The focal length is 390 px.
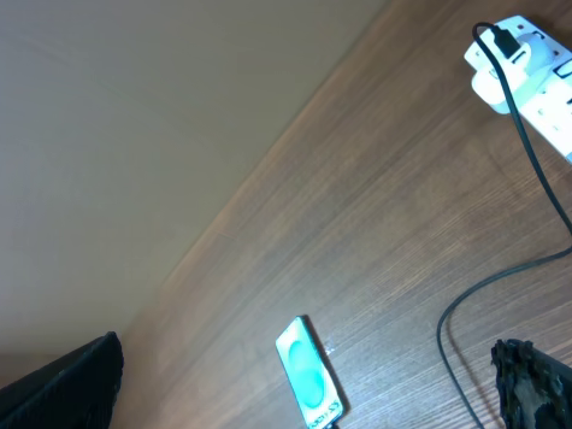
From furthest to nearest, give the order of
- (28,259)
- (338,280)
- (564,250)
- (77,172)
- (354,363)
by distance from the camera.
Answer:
1. (28,259)
2. (77,172)
3. (338,280)
4. (354,363)
5. (564,250)

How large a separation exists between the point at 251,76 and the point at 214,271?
378 millimetres

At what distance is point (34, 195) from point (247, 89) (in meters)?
0.397

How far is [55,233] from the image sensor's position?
2.451ft

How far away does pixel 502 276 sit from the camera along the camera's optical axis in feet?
1.193

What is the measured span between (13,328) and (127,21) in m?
0.775

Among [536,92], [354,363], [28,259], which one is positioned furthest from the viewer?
[28,259]

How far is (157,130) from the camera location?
64.2 centimetres

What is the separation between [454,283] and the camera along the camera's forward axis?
0.399 m

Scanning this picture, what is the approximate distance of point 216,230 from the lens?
2.676 feet

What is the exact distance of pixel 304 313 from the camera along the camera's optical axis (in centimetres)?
56.2

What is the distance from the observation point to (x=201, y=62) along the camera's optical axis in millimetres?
577

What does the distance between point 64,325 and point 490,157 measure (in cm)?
100.0

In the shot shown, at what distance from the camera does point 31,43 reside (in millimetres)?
504

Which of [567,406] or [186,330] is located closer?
[567,406]

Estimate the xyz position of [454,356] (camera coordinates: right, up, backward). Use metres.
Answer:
(0.171, -0.143, -0.382)

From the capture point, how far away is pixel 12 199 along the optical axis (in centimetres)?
66.5

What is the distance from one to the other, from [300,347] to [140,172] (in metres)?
0.406

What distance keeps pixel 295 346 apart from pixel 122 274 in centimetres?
50.6

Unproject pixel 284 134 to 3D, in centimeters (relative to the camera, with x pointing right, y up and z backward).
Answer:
(-0.1, 14.5, -70.8)

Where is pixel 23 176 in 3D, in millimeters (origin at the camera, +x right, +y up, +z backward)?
(-414, 60, -640)

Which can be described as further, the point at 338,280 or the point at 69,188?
the point at 69,188

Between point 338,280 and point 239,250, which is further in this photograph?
point 239,250
